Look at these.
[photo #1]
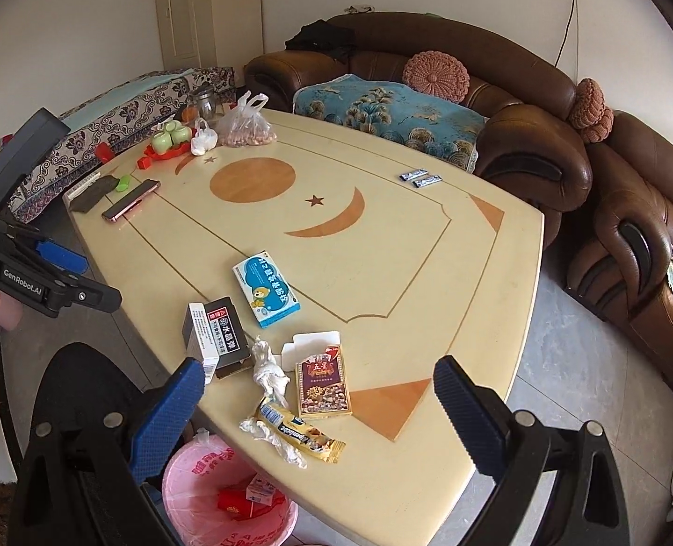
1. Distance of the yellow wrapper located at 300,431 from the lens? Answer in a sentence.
The yellow wrapper located at 300,431 is at a depth of 268 mm.
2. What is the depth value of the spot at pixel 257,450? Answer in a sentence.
The range from the camera to the spot at pixel 257,450 is 275 mm.
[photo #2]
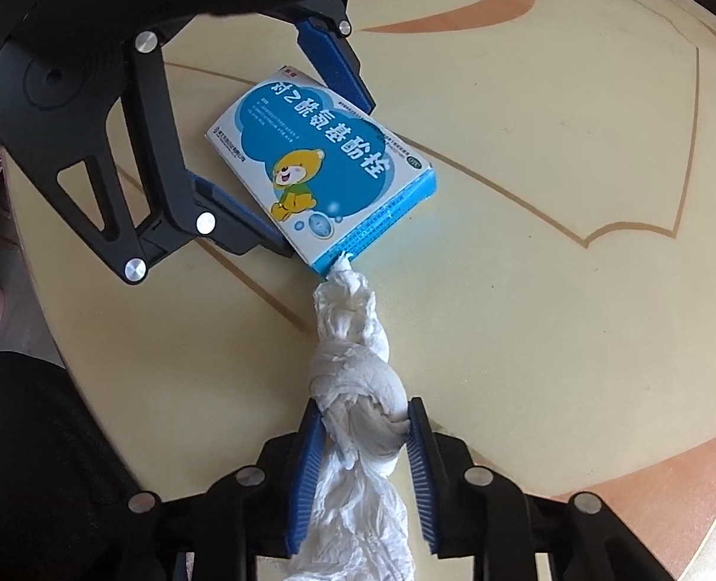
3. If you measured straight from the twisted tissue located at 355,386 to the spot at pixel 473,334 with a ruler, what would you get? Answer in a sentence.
The actual distance between the twisted tissue located at 355,386 and the spot at pixel 473,334 is close to 54 mm.
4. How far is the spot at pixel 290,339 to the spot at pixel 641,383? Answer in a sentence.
The direct distance between the spot at pixel 290,339 and the spot at pixel 641,383 works out to 148 mm.
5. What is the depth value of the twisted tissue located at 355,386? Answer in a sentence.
Looking through the camera, the twisted tissue located at 355,386 is about 104 mm away.
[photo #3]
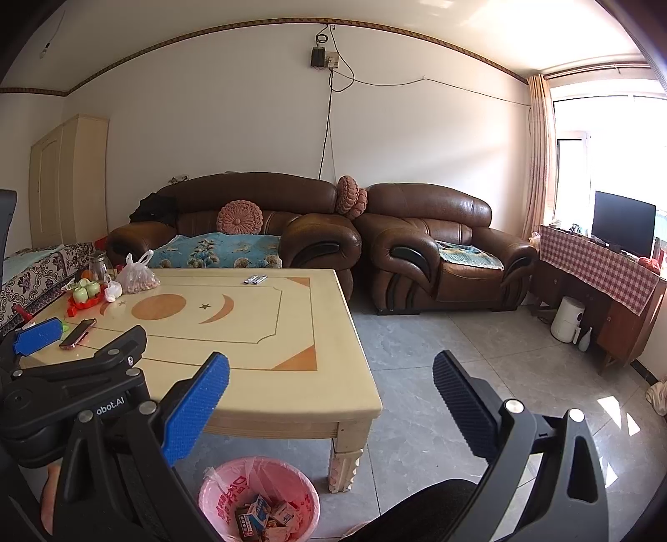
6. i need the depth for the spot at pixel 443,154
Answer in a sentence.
The estimated depth of the spot at pixel 443,154 from the camera is 2172 mm.
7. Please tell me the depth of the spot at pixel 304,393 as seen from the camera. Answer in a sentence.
The depth of the spot at pixel 304,393 is 460 mm.
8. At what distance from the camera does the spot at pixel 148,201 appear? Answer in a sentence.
By my estimate, the spot at pixel 148,201 is 1707 mm from the camera.
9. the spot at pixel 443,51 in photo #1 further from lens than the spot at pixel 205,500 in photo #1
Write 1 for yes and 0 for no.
1
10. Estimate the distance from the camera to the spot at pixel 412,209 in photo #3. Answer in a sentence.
The camera sees the spot at pixel 412,209 in photo #3 at a depth of 2072 mm.
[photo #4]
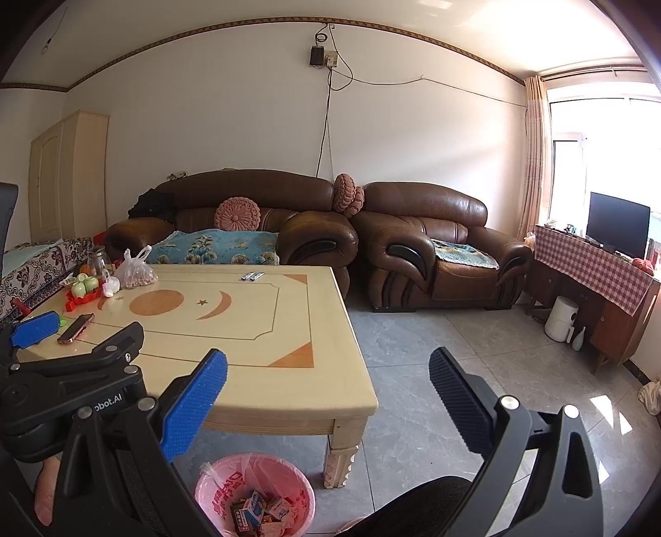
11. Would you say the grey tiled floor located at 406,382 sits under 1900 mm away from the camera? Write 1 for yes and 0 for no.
1
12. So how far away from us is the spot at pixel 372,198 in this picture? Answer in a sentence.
From the lens, the spot at pixel 372,198 is about 2083 mm away.
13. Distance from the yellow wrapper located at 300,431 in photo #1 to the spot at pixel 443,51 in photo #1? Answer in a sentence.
Taking depth into account, the spot at pixel 443,51 in photo #1 and the yellow wrapper located at 300,431 in photo #1 are 1812 mm apart.
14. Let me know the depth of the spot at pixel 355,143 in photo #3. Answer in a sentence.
The spot at pixel 355,143 in photo #3 sits 2105 mm from the camera.
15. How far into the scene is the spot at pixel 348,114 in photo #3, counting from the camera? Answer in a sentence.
The depth of the spot at pixel 348,114 in photo #3 is 2000 mm.
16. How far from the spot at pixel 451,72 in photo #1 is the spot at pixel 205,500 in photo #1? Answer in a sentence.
Taking depth into account, the spot at pixel 205,500 in photo #1 and the spot at pixel 451,72 in photo #1 are 1935 mm apart.
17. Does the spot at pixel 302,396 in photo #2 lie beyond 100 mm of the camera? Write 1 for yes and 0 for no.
1
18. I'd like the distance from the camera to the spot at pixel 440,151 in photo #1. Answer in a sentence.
The scene depth at the spot at pixel 440,151 in photo #1 is 1012 mm.
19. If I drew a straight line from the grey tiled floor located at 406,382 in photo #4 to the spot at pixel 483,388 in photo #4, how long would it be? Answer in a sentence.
The spot at pixel 483,388 in photo #4 lies at a distance from the grey tiled floor located at 406,382 in photo #4 of about 1143 mm.
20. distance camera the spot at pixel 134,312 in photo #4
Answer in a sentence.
Measured from the camera, the spot at pixel 134,312 in photo #4 is 635 mm away.
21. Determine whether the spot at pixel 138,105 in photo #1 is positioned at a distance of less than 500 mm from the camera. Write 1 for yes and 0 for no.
0
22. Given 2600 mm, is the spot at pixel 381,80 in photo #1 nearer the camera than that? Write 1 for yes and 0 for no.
1
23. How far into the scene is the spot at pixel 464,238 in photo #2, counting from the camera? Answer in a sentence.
The spot at pixel 464,238 in photo #2 appears at a camera distance of 145 mm.
